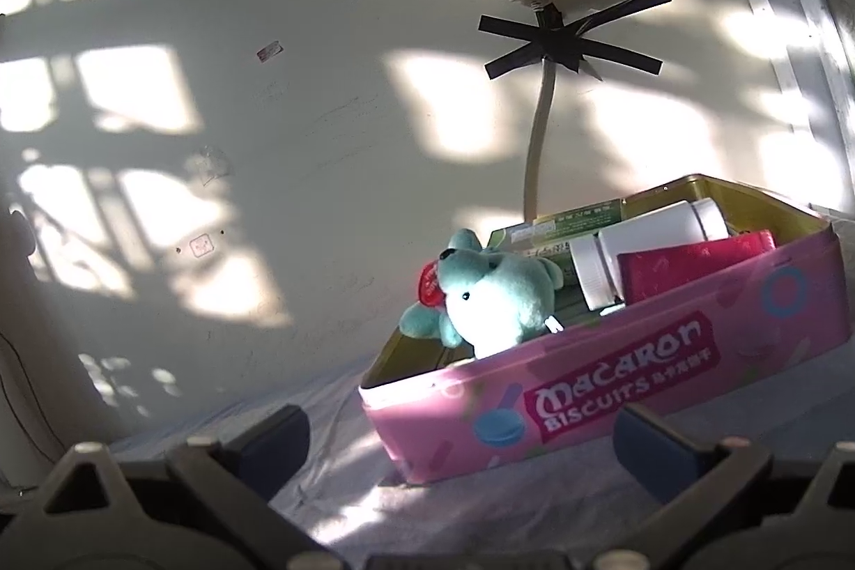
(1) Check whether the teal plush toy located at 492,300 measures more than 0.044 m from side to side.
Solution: yes
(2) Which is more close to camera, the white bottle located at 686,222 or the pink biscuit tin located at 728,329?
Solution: the pink biscuit tin
